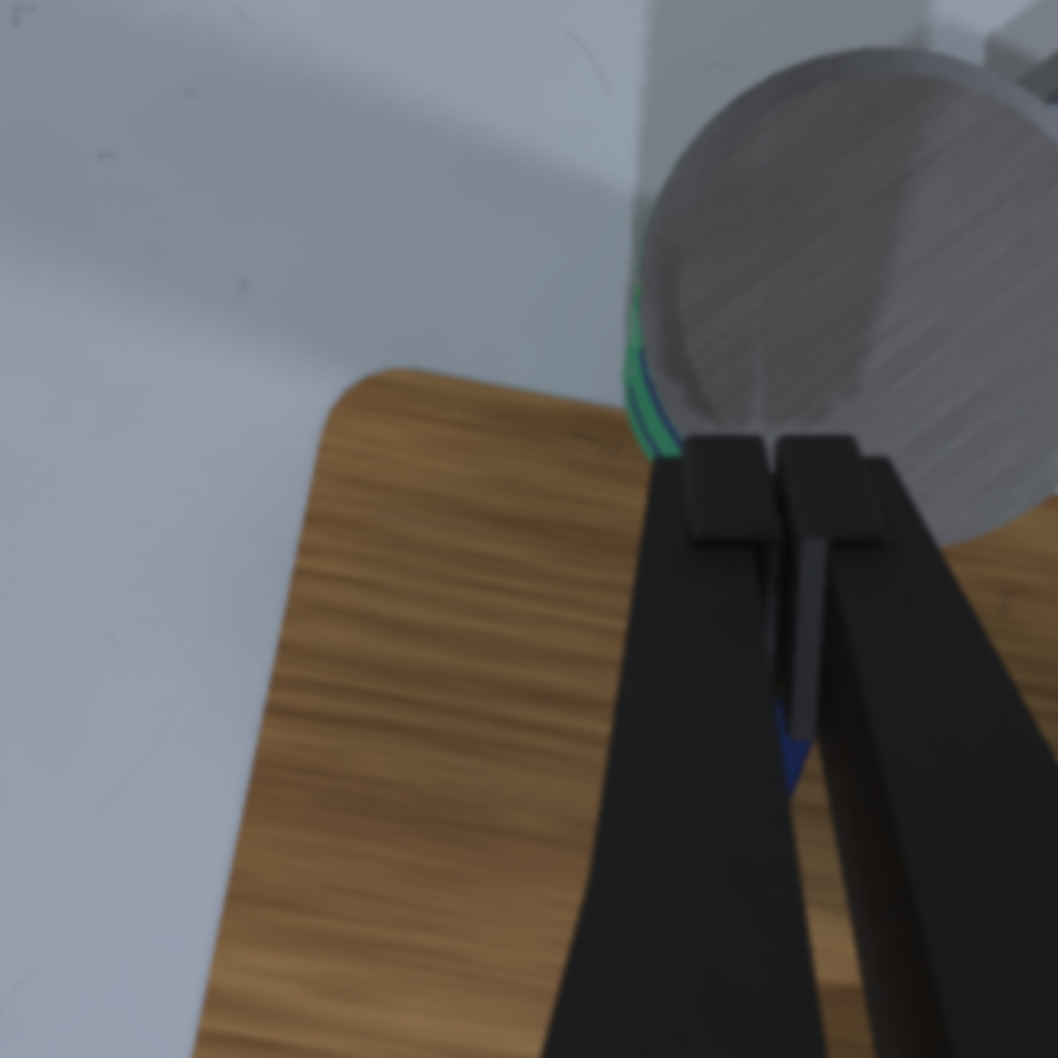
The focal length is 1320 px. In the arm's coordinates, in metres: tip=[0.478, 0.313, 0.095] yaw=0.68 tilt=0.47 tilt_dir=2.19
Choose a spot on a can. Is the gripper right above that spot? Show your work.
Can: at (889, 282)
Where the gripper would land: (673, 496)
Offset right in the picture ≈ 0.015 m
Offset up in the picture ≈ 0.024 m
Picture right, in the arm's axes = (cos(yaw), sin(yaw)) = (cos(0.68), sin(0.68)) = (0.778, 0.629)
Picture up, in the arm's axes = (-sin(yaw), cos(yaw)) = (-0.629, 0.778)
Move = offset right × picture right + offset up × picture up = 0.015 × (0.778, 0.629) + 0.024 × (-0.629, 0.778) = (-0.003, 0.028) m
Target = tip + move = (0.478, 0.313) + (-0.003, 0.028) = (0.475, 0.341) m
Distance to move = √((-0.003)² + 0.028²) = 0.028 m
Lined up (within 0.02 m)? 0.028 ≥ 0.02, so no
